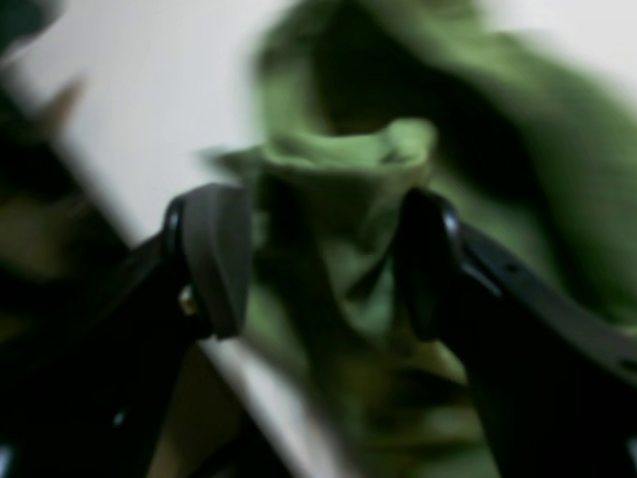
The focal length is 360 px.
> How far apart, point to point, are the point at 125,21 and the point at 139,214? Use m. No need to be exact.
Somewhere around 0.13 metres.
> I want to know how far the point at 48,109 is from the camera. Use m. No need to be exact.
Looks like 0.23 metres.
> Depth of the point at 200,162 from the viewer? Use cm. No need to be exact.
Estimated at 20 centimetres.
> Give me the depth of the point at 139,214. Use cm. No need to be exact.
Roughly 20 centimetres from the viewpoint.
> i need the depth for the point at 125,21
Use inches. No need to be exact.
The camera is 9 inches from the point at 125,21.
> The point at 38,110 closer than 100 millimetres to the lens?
Nope.
